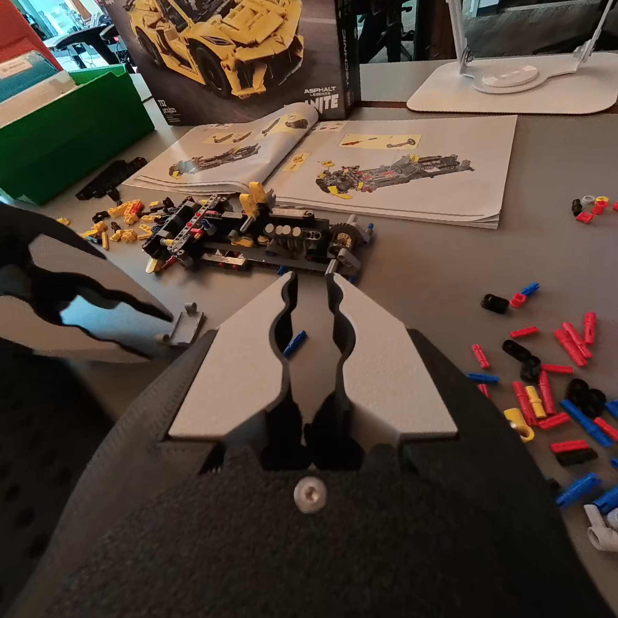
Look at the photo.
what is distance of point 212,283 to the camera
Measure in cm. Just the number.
26.7
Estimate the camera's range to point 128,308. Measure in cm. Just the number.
27.5
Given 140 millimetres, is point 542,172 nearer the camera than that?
no
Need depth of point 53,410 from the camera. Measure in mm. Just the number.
202
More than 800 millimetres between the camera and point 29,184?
no
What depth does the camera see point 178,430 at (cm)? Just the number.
6.6
